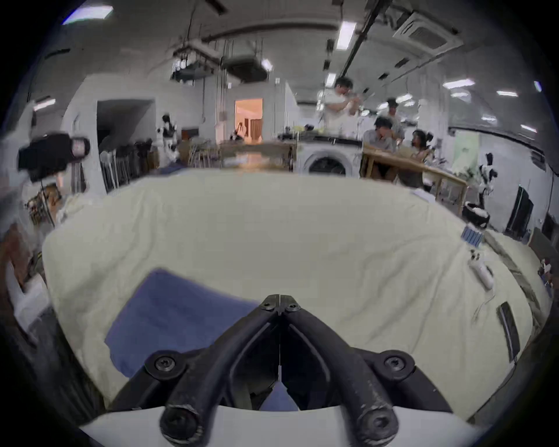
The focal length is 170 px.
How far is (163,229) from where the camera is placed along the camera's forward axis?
1.155 ft

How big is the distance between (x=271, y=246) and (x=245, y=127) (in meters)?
6.63

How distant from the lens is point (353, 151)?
4.133 feet

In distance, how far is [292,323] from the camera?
77 millimetres

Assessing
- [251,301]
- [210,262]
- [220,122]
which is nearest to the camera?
[251,301]

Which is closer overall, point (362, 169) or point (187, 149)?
point (362, 169)

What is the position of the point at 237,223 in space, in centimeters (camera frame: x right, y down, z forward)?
(-10.1, -0.1, 39.1)

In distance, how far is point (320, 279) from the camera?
24.7cm

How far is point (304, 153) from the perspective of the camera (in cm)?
134.9

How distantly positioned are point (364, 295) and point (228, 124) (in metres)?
6.96

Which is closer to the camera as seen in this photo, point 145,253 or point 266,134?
point 145,253

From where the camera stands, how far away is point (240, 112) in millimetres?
5329

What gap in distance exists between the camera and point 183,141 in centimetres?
413.4

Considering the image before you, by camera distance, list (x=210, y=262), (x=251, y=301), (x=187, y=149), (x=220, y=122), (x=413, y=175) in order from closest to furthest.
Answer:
1. (x=251, y=301)
2. (x=210, y=262)
3. (x=413, y=175)
4. (x=187, y=149)
5. (x=220, y=122)

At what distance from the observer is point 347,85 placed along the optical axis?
146.0 cm

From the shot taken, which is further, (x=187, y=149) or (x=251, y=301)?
(x=187, y=149)

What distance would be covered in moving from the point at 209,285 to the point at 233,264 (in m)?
0.06

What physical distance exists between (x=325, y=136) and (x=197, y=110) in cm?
579.4

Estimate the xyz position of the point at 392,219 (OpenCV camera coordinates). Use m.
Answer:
(0.356, -0.014, 0.442)

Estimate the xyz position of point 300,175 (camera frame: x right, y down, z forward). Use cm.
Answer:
(11.4, -26.2, 87.9)

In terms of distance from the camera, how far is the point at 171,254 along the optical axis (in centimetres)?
27.8

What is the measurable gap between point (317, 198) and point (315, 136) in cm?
98.1

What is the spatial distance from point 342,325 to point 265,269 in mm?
146
